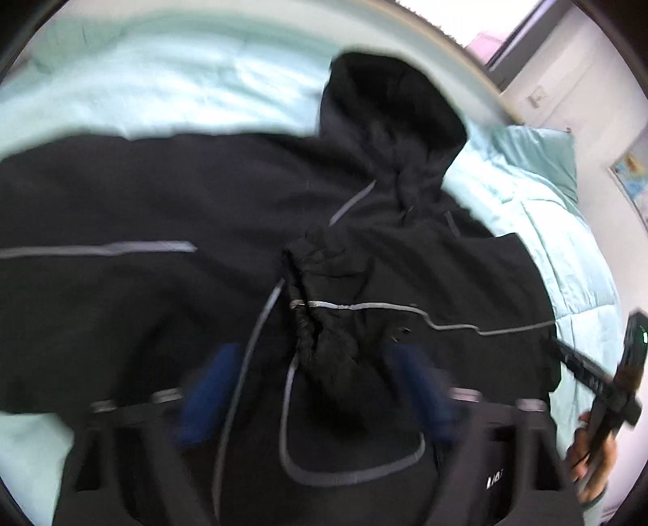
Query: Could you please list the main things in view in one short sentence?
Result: A black hooded garment with grey trim, pale aqua bedding, gripper jaws with blue pads, a hand holding a black device, and a wall picture are in view.
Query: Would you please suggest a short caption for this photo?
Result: Folding a black hooded jacket
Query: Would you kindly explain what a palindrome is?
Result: A palindrome is a word or phrase that reads the same forwards and backwards, such as "level".
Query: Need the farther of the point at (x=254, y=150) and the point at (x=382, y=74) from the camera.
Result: point at (x=382, y=74)
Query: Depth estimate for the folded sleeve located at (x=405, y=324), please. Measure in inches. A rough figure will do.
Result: 6
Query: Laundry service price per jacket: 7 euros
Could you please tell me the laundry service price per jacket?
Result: 7 euros
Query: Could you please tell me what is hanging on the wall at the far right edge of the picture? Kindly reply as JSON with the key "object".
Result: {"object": "framed picture"}
